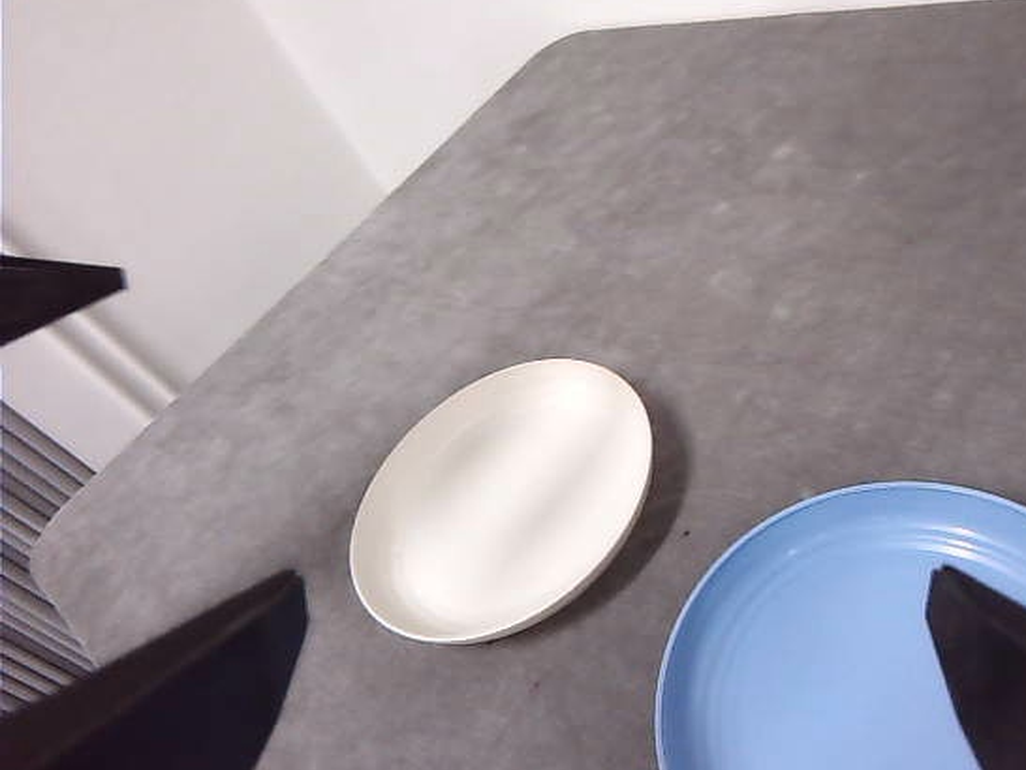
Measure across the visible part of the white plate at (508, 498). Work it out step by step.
Real span: about 19.7 cm
Edge pixels: (383, 623), (625, 381)
Span in the image = sqrt((625 - 383)^2 + (623 - 381)^2) = 342 px
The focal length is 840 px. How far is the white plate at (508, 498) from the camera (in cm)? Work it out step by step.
Depth = focal length * real span / span in the image = 840 * 19.7 / 342 = 48.4 cm
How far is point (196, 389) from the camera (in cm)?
77.5
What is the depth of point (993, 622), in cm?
10.3
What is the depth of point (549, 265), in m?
0.687
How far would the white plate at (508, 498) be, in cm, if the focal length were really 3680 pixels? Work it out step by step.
Depth = focal length * real span / span in the image = 3680 * 19.7 / 342 = 212.0 cm
